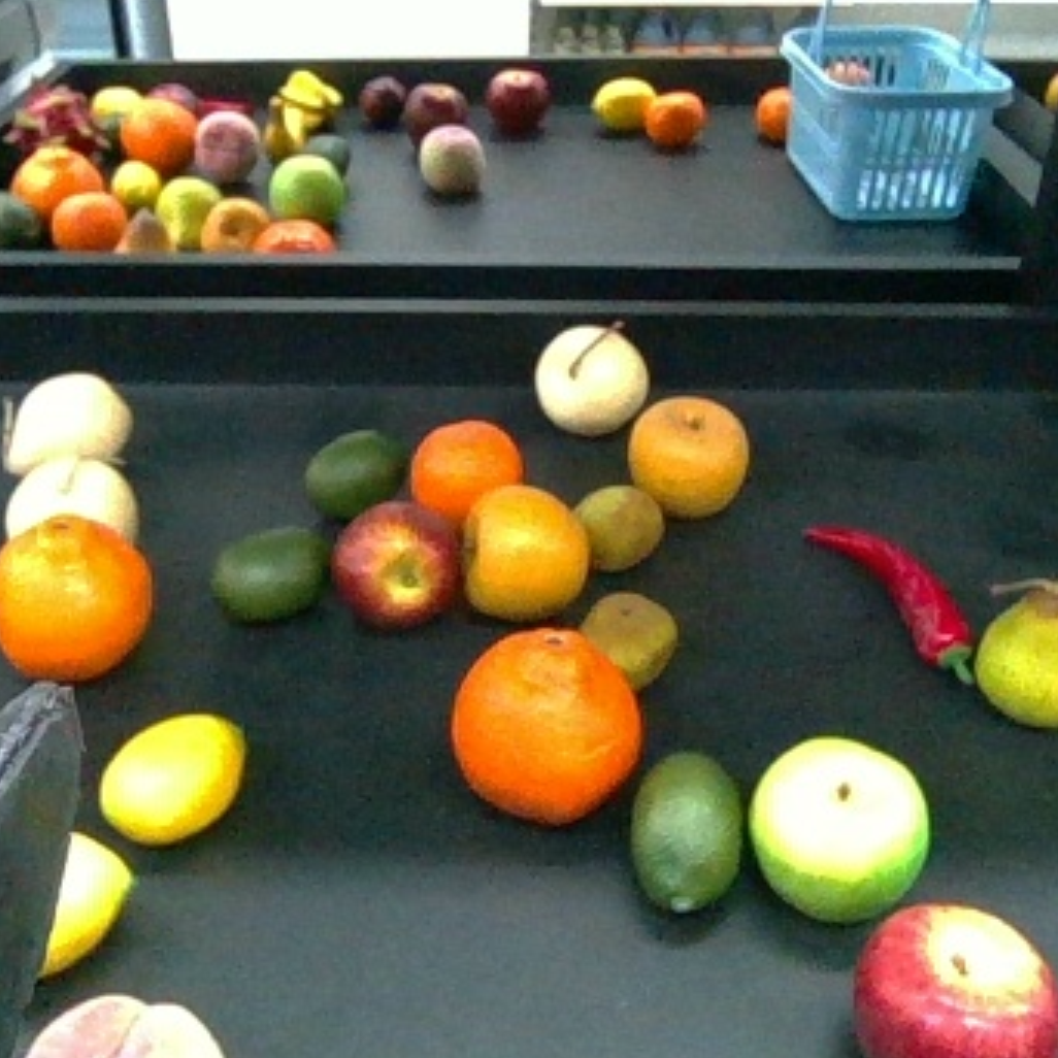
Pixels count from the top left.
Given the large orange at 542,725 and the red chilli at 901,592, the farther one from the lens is the red chilli.
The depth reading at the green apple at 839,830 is fifty-eight centimetres.
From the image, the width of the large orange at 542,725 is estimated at ten centimetres.
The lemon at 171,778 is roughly eight centimetres across.
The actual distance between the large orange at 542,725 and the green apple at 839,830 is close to fifteen centimetres.
